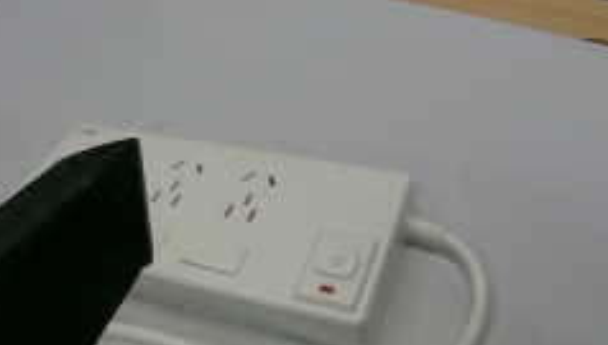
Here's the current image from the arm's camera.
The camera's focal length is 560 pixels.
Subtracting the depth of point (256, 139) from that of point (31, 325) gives -285 mm.
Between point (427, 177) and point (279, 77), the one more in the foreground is point (427, 177).
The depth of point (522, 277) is 253 mm.
